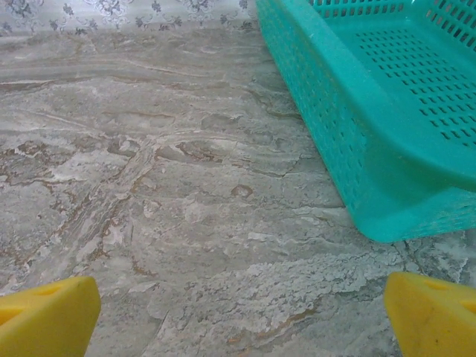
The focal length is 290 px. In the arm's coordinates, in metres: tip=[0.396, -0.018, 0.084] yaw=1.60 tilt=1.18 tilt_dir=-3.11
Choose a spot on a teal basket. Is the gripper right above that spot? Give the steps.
Teal basket: at (379, 72)
Going straight down, the gripper lands at: (243, 341)
Gap right in the picture ~ 0.143 m
Gap up in the picture ~ 0.237 m
Picture right, in the arm's axes = (cos(yaw), sin(yaw)) = (cos(1.60), sin(1.60)) = (-0.029, 1.000)
Picture up, in the arm's axes = (-sin(yaw), cos(yaw)) = (-1.000, -0.029)
Move = gap right * picture right + gap up * picture up = 0.143 * (-0.029, 1.000) + 0.237 * (-1.000, -0.029) = (-0.241, 0.136) m
Goal = tip + move = (0.396, -0.018) + (-0.241, 0.136) = (0.155, 0.118) m
Distance to move = sqrt((-0.241)**2 + 0.136**2) = 0.277 m
Lined up (within 0.02 m)? 0.277 >= 0.02, so no
